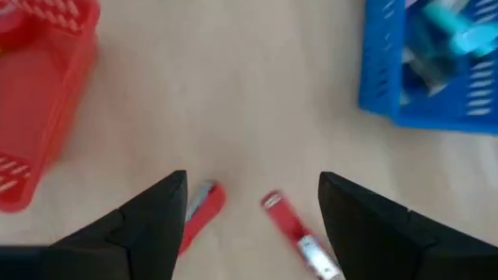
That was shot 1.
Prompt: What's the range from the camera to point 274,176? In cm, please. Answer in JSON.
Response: {"value_cm": 22.2}

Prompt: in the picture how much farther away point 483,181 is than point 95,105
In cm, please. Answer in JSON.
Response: {"value_cm": 6.3}

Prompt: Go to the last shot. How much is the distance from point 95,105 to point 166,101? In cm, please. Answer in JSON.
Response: {"value_cm": 4.6}

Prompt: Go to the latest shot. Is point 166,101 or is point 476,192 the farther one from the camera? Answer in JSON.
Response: {"value": "point 476,192"}

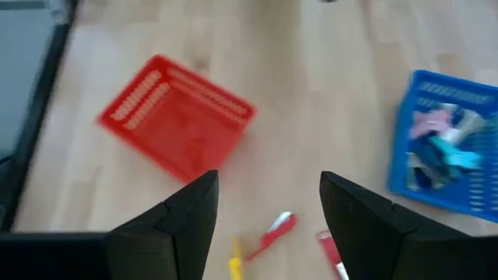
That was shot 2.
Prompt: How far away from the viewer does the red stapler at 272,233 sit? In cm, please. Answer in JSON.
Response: {"value_cm": 28.5}

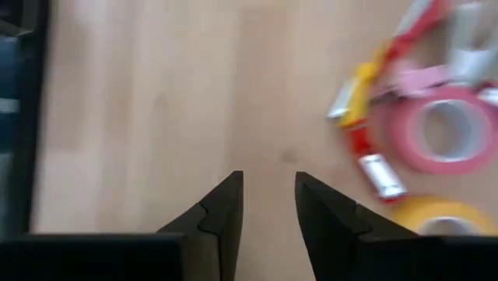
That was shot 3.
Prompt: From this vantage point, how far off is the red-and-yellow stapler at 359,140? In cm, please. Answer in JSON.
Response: {"value_cm": 18.6}

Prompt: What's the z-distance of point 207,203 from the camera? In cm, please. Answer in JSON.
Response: {"value_cm": 7.4}

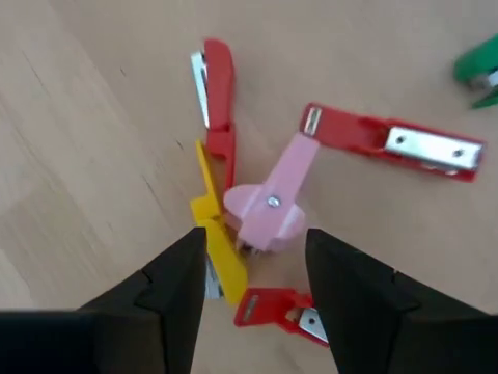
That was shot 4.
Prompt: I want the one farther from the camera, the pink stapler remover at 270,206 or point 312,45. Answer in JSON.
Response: {"value": "point 312,45"}

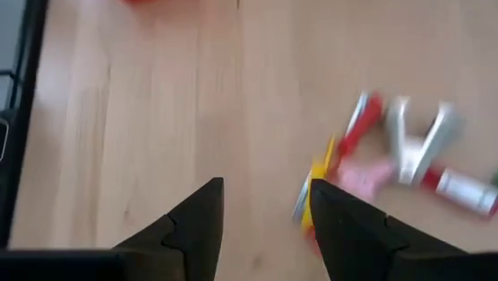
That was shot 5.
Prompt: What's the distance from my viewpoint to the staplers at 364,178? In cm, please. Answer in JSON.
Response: {"value_cm": 19.1}

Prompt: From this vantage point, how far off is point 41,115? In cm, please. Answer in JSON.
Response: {"value_cm": 29.7}

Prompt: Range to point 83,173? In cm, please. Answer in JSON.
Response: {"value_cm": 27.0}

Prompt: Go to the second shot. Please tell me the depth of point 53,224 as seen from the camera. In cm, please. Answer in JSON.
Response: {"value_cm": 30.2}

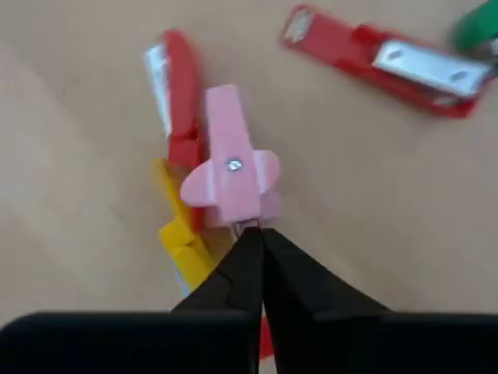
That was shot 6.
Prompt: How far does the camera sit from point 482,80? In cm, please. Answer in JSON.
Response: {"value_cm": 11.9}

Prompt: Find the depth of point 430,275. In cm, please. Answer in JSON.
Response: {"value_cm": 13.4}

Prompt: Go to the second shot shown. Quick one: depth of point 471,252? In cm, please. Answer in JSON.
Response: {"value_cm": 4.3}

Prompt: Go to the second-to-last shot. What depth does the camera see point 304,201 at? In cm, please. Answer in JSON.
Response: {"value_cm": 22.8}

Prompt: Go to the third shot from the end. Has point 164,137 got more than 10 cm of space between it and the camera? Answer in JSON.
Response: {"value": true}

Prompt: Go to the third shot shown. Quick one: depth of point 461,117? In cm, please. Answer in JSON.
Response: {"value_cm": 17.3}

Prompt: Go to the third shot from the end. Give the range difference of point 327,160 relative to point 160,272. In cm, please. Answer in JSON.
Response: {"value_cm": 8.2}

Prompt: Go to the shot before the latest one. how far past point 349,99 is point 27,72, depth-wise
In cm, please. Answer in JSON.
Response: {"value_cm": 6.7}

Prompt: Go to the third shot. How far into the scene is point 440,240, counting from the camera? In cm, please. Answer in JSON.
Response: {"value_cm": 3.7}

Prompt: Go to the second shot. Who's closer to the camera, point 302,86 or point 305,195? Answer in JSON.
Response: {"value": "point 305,195"}

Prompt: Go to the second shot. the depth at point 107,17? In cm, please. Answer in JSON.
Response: {"value_cm": 41.7}

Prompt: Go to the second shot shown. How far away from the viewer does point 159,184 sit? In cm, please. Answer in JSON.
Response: {"value_cm": 31.5}

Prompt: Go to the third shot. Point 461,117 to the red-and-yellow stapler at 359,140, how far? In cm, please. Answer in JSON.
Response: {"value_cm": 6.8}

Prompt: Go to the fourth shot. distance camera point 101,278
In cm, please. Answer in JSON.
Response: {"value_cm": 16.0}

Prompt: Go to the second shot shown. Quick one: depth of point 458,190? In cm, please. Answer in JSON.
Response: {"value_cm": 29.7}

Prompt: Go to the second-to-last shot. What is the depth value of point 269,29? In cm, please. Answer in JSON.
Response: {"value_cm": 27.4}

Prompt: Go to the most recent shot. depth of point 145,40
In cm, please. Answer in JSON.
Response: {"value_cm": 13.3}

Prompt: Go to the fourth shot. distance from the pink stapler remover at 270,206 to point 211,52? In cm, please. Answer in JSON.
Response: {"value_cm": 7.1}

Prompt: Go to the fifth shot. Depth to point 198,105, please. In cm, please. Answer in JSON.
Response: {"value_cm": 26.6}

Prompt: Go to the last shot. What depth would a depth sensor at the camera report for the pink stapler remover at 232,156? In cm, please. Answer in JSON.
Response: {"value_cm": 11.2}

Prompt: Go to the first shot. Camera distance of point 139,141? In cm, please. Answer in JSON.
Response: {"value_cm": 20.2}

